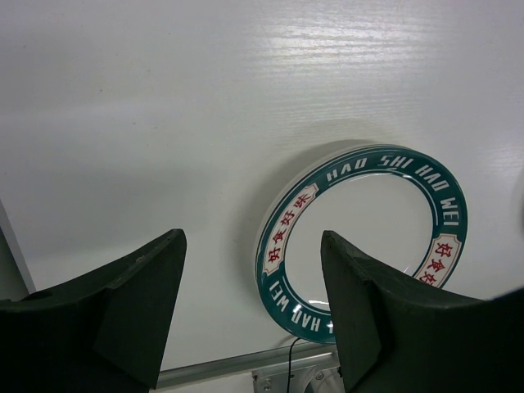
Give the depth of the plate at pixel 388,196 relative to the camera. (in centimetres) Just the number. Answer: 28.0
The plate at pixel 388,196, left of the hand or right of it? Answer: right
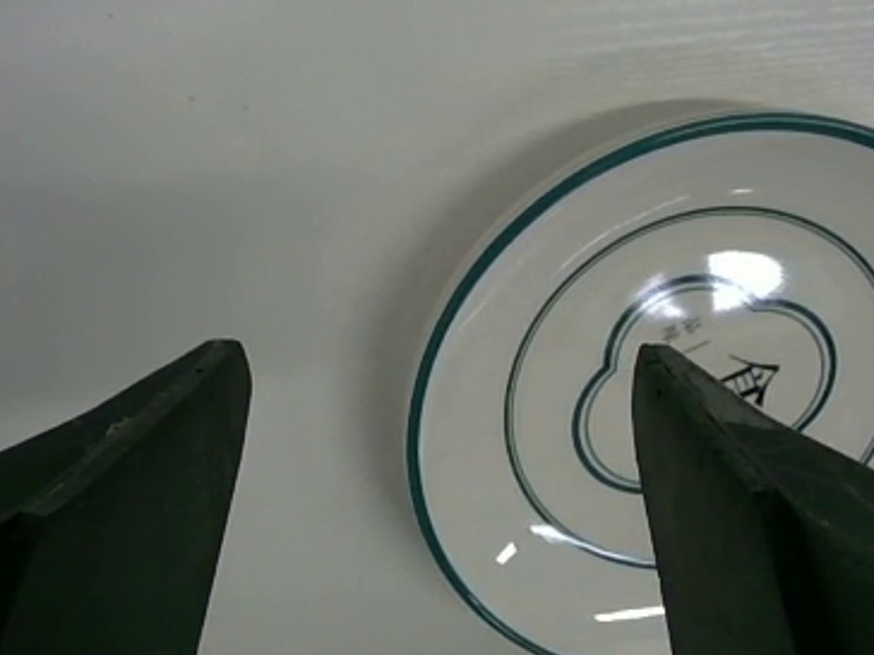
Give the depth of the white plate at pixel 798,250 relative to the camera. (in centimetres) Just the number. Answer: 28.3
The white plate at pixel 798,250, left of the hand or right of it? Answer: right
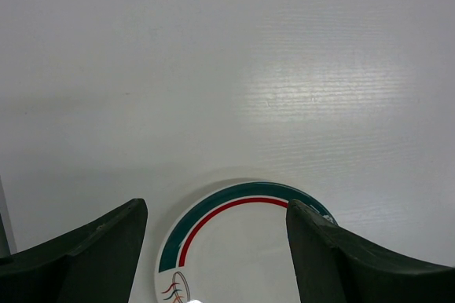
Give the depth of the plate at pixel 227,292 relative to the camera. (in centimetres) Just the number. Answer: 33.0
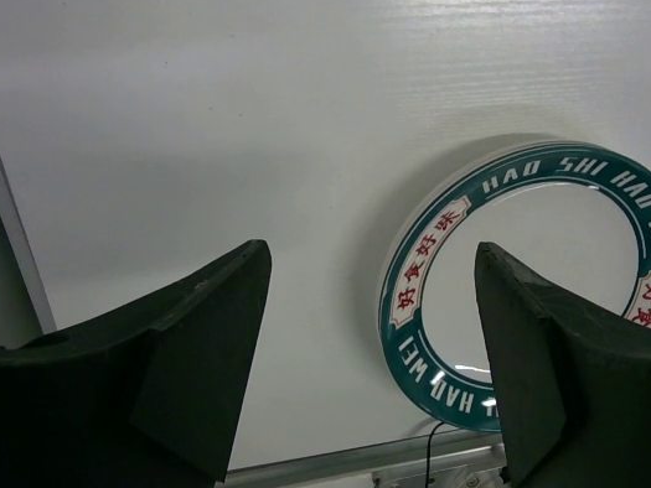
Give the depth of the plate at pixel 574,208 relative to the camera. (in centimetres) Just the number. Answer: 28.9
